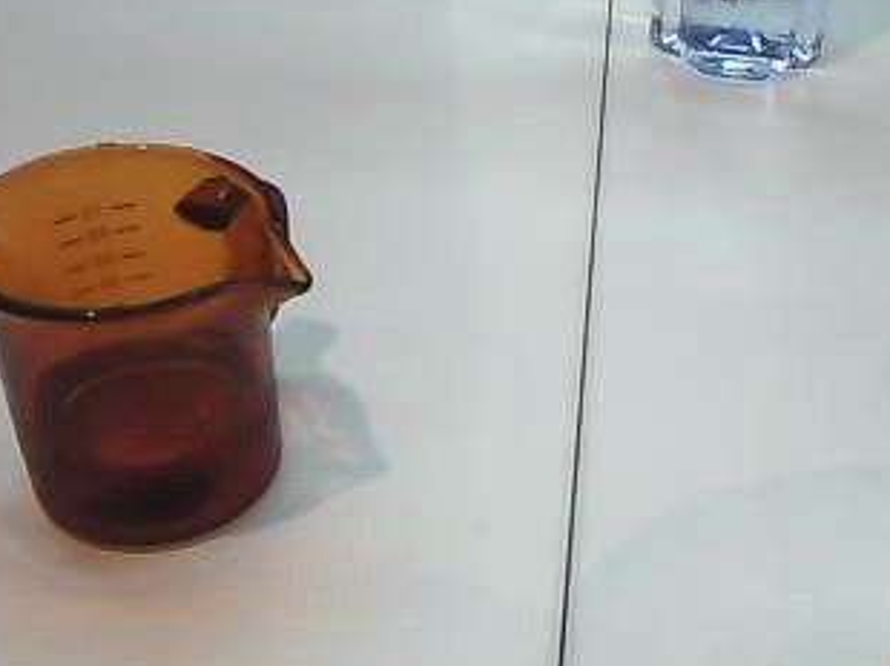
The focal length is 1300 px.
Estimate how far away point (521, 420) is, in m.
0.30
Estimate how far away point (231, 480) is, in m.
0.26
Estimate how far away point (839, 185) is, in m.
0.40
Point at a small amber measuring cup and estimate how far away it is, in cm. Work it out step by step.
Position in the image: (124, 271)
Opposite edges: (80, 150), (228, 517)
Size in the image = sqrt((228 - 80)^2 + (517 - 150)^2) = 396 px
True size: about 7.9 cm
Distance = focal length * true size / size in the image = 1300 * 7.9 / 396 = 25.9 cm
